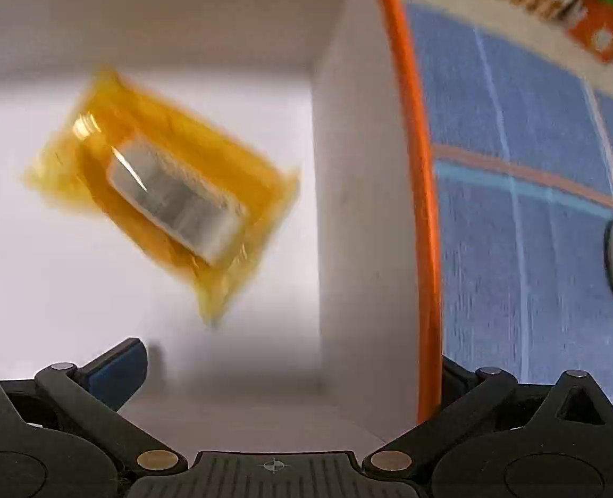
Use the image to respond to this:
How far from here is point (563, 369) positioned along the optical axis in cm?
22.7

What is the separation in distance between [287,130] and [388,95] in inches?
2.49

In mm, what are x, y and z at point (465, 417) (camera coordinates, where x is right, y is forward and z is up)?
(32, 70, -33)

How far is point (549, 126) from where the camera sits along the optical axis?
0.281 meters

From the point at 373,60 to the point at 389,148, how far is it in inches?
1.25

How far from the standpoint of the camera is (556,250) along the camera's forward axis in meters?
0.248

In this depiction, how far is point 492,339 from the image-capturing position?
0.710 ft

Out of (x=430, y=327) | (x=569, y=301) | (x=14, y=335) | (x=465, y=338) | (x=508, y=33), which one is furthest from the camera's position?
(x=508, y=33)

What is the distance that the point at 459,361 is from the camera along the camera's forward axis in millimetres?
208

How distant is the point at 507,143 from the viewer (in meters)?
0.259

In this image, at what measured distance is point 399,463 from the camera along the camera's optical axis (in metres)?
0.058

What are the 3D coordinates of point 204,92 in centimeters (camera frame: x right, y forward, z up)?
(-4.4, 16.2, 6.9)

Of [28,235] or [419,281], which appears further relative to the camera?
[28,235]

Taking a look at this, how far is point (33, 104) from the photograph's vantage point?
0.489ft

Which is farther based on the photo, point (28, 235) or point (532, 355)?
point (532, 355)

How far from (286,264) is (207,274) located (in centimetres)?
3.5

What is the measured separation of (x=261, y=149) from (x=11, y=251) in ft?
0.427

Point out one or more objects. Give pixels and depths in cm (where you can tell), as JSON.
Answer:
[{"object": "yellow wrapped snack", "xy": [165, 196]}, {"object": "orange-rimmed white box", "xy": [404, 79], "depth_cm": 11.2}]
